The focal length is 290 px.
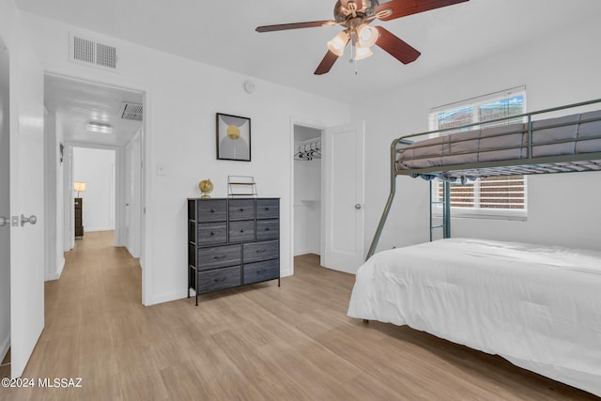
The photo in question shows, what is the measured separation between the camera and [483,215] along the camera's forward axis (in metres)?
3.16

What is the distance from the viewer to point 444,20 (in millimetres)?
2414

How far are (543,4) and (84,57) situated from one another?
3763 mm

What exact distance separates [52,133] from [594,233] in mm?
5954

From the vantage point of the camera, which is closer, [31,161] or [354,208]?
[31,161]

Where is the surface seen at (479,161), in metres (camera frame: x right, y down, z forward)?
(1.21, -0.26, 1.96)

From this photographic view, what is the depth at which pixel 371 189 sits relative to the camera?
4.21 meters

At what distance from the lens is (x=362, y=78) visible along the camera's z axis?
3611 mm

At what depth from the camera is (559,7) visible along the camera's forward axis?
7.50 feet

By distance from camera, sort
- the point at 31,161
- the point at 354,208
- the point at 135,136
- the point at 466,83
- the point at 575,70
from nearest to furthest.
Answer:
the point at 31,161 < the point at 575,70 < the point at 466,83 < the point at 354,208 < the point at 135,136

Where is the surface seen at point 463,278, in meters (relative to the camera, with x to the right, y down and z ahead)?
(1.01, 0.48, 1.80)

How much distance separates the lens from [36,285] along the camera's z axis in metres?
2.01

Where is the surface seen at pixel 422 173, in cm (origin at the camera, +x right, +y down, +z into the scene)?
(98, -22, 234)

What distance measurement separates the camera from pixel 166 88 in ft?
9.68

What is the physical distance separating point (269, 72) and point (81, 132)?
3930 millimetres

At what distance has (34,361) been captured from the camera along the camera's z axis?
184 cm

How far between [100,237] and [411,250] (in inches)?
308

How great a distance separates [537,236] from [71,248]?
290 inches

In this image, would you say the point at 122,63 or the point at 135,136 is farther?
the point at 135,136

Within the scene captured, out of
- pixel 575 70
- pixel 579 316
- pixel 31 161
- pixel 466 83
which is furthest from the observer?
pixel 466 83

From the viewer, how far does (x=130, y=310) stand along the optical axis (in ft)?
8.87

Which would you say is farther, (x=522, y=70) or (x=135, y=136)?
(x=135, y=136)

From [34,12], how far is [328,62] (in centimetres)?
236
